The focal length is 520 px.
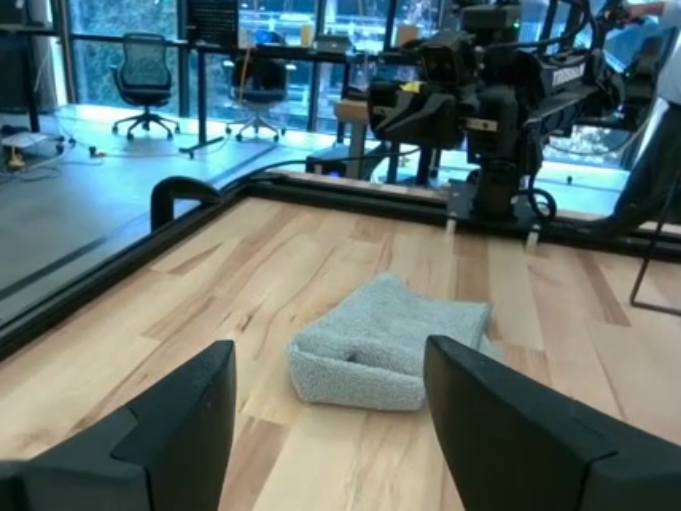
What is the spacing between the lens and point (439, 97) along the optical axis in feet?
1.850

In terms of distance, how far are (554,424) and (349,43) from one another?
3935mm

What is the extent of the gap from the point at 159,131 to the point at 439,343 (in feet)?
15.673

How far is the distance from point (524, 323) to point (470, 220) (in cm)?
24.4

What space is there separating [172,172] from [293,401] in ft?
10.749

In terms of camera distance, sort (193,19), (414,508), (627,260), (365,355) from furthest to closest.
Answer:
(193,19), (627,260), (365,355), (414,508)

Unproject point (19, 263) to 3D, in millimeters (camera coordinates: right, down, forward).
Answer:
(-1358, 32, 2034)

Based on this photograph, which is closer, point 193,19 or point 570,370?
point 570,370

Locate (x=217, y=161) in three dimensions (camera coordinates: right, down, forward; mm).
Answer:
(-900, -680, 3683)

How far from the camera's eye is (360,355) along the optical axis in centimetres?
37.0

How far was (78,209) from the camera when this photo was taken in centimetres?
267.7

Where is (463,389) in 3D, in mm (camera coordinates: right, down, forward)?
(20, 23, 89)

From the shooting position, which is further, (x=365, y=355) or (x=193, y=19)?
(x=193, y=19)

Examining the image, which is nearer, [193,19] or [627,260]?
[627,260]

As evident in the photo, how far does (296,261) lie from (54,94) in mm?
4652

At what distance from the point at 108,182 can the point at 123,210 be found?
0.520 m

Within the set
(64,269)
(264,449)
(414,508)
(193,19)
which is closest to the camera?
(414,508)

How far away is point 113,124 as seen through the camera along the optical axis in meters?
4.242

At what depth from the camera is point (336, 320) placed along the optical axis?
0.431 meters

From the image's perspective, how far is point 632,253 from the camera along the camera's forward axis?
71.8 centimetres

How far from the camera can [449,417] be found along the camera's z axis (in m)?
0.095

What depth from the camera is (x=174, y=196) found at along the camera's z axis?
26.83 inches

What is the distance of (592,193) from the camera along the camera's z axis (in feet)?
11.963
